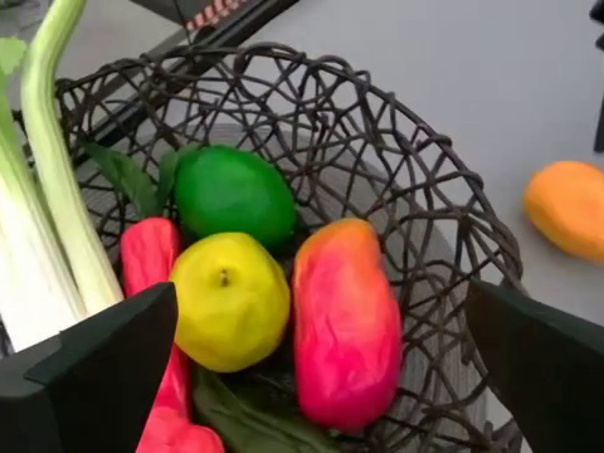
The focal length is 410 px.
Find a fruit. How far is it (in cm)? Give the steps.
Position in the image: (227, 277)
Opposite edges: (225, 232), (236, 370)
Size in pixels = sqrt((236 - 225)^2 + (370 - 232)^2) = 138 px
Real size: about 7.4 cm
Depth = focal length * real size / size in pixels = 410 * 7.4 / 138 = 22.0 cm
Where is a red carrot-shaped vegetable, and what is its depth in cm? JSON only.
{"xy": [149, 240], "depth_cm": 25.0}
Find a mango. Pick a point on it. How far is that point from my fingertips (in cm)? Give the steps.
Where the fingertips would meet: at (320, 301), depth: about 11.0 cm
Mango: at (347, 329), depth: about 20.2 cm
Ahead = object depth - fingertip depth = 20.2 - 11.0 = 9.2 cm
Right of the fingertips: about 2.2 cm
Down from the fingertips: about 3.0 cm
Total distance = sqrt(ahead^2 + right^2 + down^2) = sqrt(9.2^2 + 2.2^2 + 3.0^2) = 9.9 cm
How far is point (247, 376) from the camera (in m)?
0.242
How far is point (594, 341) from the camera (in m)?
0.069
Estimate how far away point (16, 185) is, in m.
0.205
